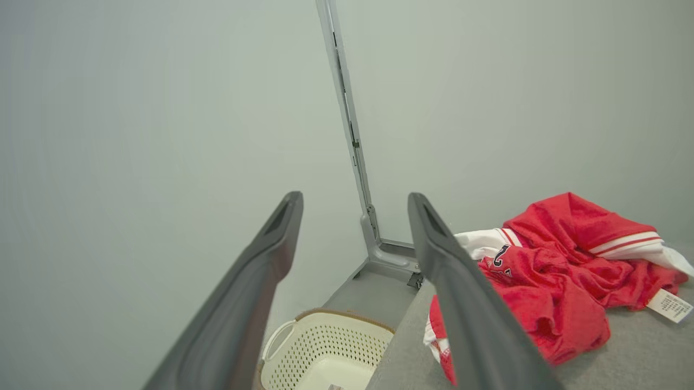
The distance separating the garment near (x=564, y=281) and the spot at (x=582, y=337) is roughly 5.9 centimeters.
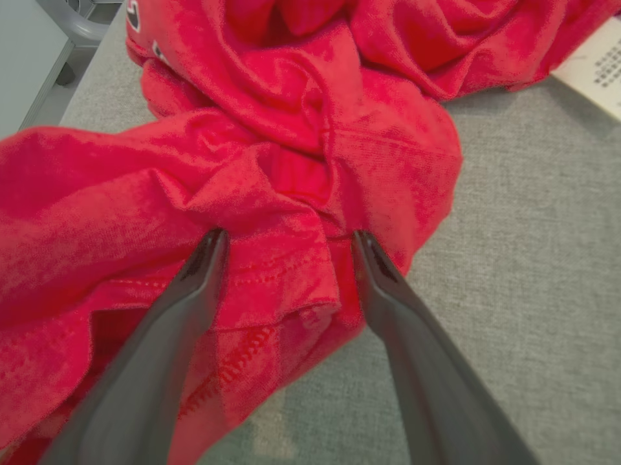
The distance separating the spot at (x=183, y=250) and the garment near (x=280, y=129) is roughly 5.0 centimeters.
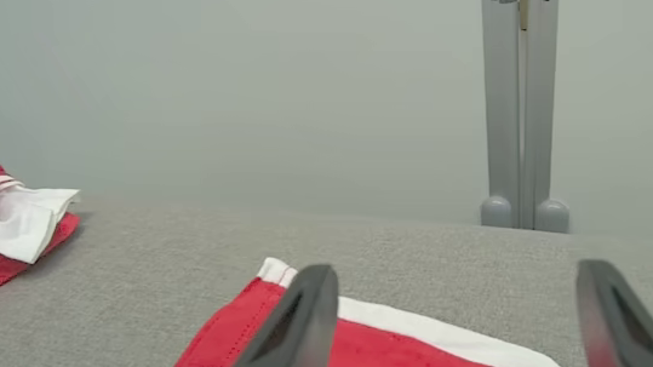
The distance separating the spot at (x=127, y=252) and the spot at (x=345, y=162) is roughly 38.6 centimeters.
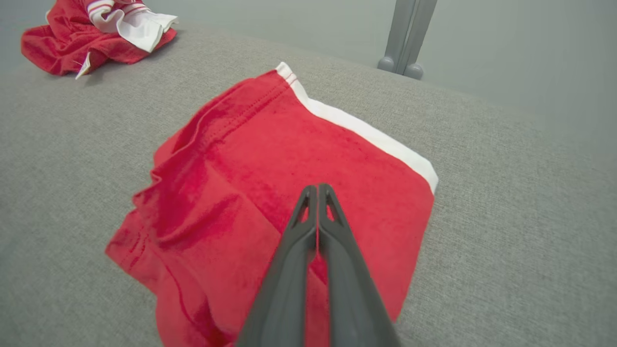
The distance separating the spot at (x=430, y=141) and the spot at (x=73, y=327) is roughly 30.1 centimeters.
